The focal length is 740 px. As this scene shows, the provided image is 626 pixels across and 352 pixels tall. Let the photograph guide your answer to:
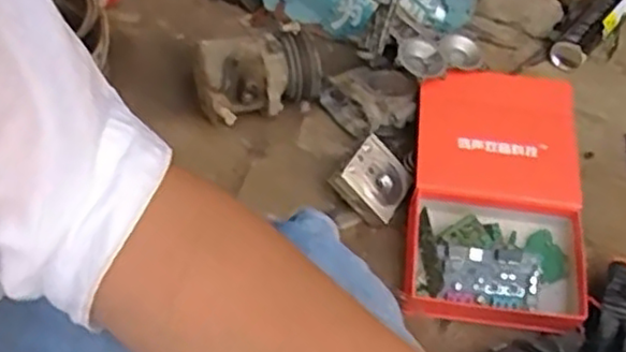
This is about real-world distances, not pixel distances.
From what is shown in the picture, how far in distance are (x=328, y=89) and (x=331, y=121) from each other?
4.7cm

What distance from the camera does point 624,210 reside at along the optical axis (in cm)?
102.4

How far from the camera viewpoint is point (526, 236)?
963 mm

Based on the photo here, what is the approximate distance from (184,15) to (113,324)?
0.909 m

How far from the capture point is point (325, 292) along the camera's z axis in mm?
305

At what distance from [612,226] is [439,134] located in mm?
274

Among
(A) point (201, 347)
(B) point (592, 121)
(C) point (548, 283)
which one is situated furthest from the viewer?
(B) point (592, 121)

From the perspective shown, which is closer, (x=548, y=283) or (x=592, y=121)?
(x=548, y=283)

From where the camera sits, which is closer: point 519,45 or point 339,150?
point 339,150

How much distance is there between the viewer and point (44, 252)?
0.331 meters

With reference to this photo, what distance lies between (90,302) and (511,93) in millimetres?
777

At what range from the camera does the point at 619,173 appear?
1066mm

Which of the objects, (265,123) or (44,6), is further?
(265,123)

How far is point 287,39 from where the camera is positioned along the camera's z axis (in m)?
1.027

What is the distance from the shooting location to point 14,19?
30.6cm

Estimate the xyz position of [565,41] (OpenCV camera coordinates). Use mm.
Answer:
(392, -210, 1144)

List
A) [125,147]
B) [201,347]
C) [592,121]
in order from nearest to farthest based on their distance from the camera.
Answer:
[201,347], [125,147], [592,121]

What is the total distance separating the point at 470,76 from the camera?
3.326ft

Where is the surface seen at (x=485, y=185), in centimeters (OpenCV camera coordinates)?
(22.4, 1.2, 95.3)

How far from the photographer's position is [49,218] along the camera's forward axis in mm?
326

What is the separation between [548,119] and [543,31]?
0.944 ft

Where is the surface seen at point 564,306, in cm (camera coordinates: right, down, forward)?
(30.5, 15.8, 89.4)

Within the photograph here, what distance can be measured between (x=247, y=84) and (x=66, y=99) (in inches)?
26.33
